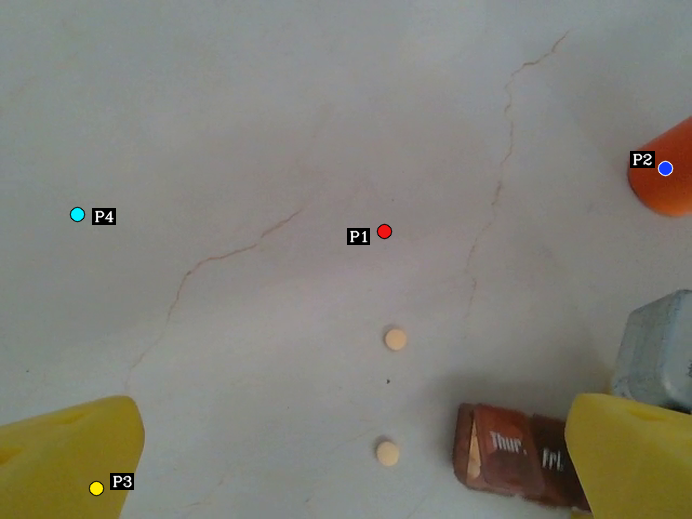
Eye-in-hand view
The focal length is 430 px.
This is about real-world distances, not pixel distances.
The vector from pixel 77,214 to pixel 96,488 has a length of 18.8 cm.
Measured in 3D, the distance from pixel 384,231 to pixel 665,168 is 17.2 cm.
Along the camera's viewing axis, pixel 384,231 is 24.4 cm out.
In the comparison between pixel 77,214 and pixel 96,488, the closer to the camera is pixel 96,488.
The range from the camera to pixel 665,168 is 25.0 cm.
